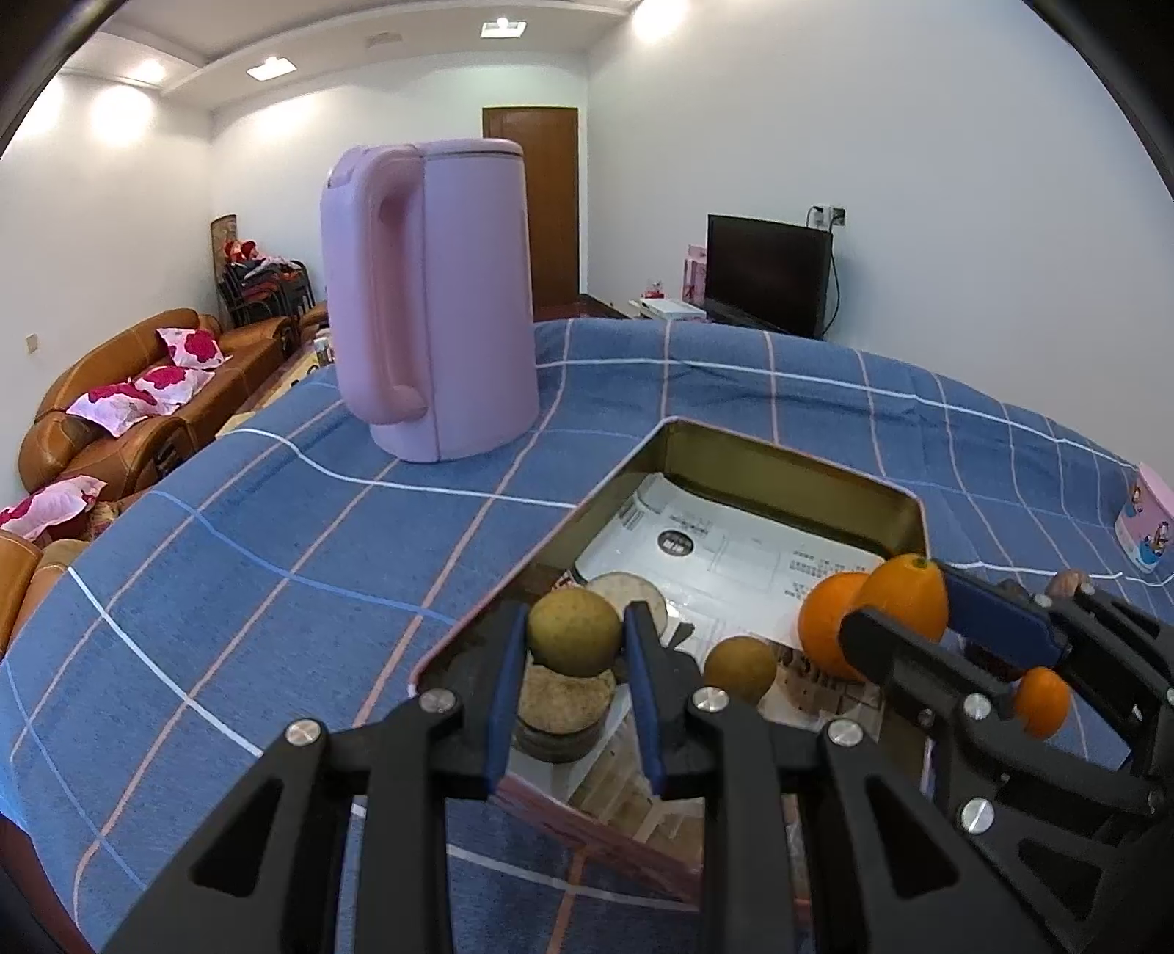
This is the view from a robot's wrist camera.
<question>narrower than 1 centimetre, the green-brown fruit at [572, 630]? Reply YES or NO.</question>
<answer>NO</answer>
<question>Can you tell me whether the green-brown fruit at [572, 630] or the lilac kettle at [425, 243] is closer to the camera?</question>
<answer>The green-brown fruit is nearer.</answer>
